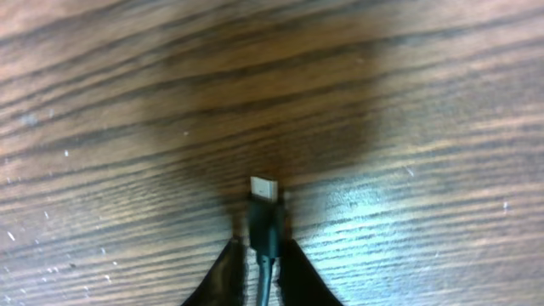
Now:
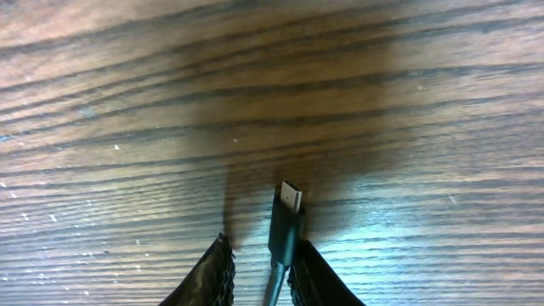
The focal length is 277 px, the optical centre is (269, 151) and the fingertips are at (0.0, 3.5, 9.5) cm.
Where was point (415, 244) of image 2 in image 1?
[380, 221]
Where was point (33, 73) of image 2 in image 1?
out of view
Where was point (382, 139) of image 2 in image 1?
[332, 118]
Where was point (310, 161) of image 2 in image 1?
[264, 147]
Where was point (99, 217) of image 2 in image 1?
[59, 229]
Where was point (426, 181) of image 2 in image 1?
[381, 156]
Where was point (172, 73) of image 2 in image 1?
[111, 70]
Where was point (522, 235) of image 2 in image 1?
[481, 199]
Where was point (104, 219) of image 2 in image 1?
[65, 231]
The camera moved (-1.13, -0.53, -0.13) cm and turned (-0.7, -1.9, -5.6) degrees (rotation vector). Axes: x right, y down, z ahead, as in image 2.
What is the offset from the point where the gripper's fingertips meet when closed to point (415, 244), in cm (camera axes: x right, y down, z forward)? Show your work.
Match in image 1: (380, 221)
Lens distortion: small
With the camera's turn undone = (380, 221) rotated by (0.7, 1.9, 5.6) degrees = (383, 229)
Shift in x = 383 - 415 = -32 px
Pixels from centre = 383 - 269 = 114 px
Depth = (focal length · move right - pixels from centre · move ahead) / shift = (277 · (-1.13) - 114 · (-0.13)) / (-32) = (-313.01 - (-14.82)) / (-32) = -298.19 / (-32) = 9.3 cm
Right of the camera = (x - centre x) · depth / focal length = (415 - 269) · 9.3 / 277 = 4.9 cm
Down from the camera = (y - centre y) · depth / focal length = (244 - 151) · 9.3 / 277 = 3.1 cm
Offset = (right, down, depth) - fingertips = (4.9, 3.1, 9.3) - (0.0, 3.5, 9.5) = (4.9, -0.4, -0.2) cm
Between the fingers? maybe
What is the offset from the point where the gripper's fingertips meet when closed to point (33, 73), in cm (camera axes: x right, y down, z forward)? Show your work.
Match in image 1: out of view, so can't triangulate
Depth by eye ≈ 8.4 cm
Right of the camera = (x - centre x) · depth / focal length = (33 - 269) · 8.4 / 277 = -7.2 cm
Down from the camera = (y - centre y) · depth / focal length = (73 - 151) · 8.4 / 277 = -2.4 cm
Offset = (right, down, depth) - fingertips = (-7.2, -2.4, 8.4) - (0.0, 3.5, 9.5) = (-7.2, -5.9, -1.1) cm
Between the fingers? no
